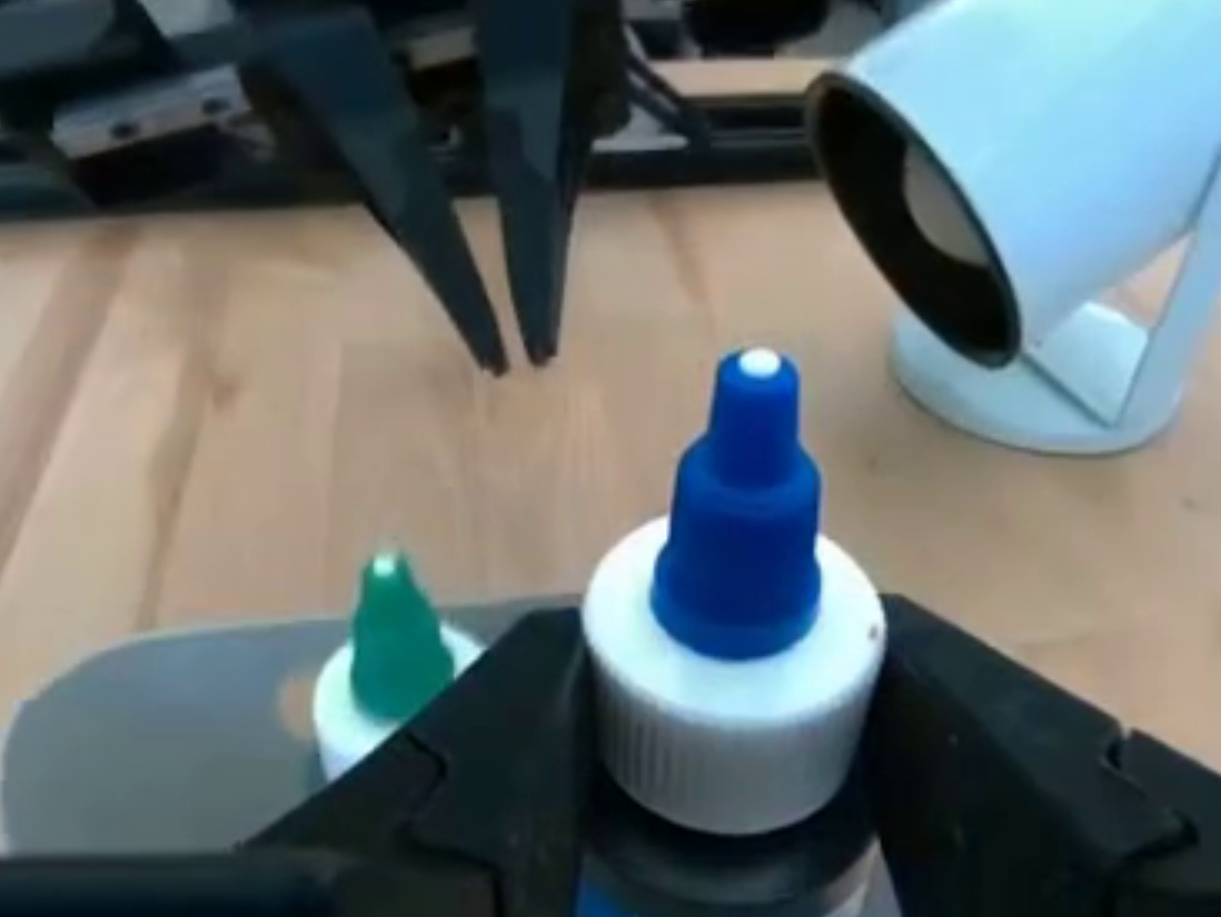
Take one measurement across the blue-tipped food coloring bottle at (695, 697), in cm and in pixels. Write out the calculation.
True size: about 2.2 cm
Opposite edges: (600, 693), (864, 706)
Size in pixels = sqrt((864 - 600)^2 + (706 - 693)^2) = 264 px
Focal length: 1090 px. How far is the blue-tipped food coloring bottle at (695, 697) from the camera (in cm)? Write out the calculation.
Depth = focal length * true size / size in pixels = 1090 * 2.2 / 264 = 9.1 cm
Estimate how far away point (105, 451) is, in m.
0.36
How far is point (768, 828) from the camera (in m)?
0.10
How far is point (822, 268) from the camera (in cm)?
46.5
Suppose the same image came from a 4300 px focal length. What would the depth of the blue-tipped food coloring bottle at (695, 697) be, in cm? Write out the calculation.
Depth = focal length * true size / size in pixels = 4300 * 2.2 / 264 = 35.8 cm
